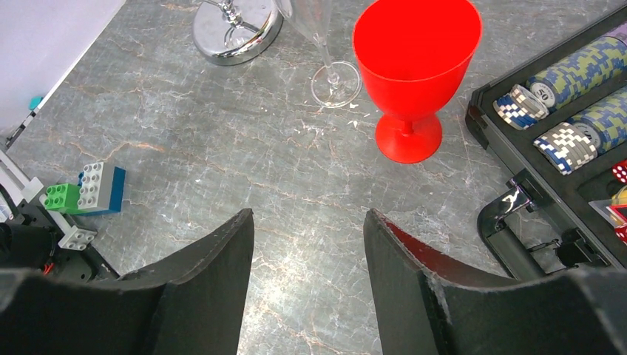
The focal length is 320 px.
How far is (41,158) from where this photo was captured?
0.524 metres

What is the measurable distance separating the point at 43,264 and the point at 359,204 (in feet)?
1.414

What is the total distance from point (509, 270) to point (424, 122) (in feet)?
0.570

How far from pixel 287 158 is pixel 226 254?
1.012ft

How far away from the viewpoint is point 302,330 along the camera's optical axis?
0.339 meters

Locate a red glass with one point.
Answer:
(414, 52)

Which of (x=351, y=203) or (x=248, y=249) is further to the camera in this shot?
(x=351, y=203)

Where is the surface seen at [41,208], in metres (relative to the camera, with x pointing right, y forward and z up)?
(-0.403, 0.471, -0.045)

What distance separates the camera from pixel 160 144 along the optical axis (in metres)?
0.465

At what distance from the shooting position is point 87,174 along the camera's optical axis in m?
0.434

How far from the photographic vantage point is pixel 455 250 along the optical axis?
1.060ft

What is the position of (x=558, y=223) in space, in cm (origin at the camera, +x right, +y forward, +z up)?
(21.9, 28.1, -4.0)

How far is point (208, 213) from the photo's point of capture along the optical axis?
411 mm

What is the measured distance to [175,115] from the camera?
1.552 feet

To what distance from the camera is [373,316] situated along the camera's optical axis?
32.5 centimetres

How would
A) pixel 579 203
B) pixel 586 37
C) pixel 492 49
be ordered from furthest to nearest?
1. pixel 492 49
2. pixel 586 37
3. pixel 579 203

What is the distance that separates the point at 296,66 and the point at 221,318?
39.8 centimetres

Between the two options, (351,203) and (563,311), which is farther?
(351,203)
